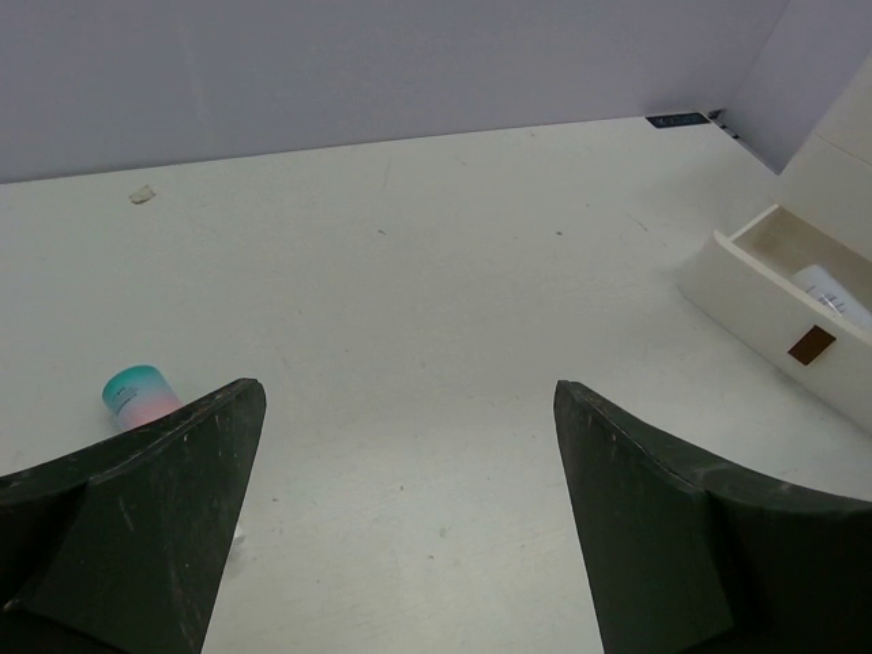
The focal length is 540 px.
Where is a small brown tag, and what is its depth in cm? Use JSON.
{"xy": [819, 339], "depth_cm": 48.0}
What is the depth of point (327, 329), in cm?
50.0
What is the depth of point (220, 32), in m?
0.541
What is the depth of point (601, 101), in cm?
78.0
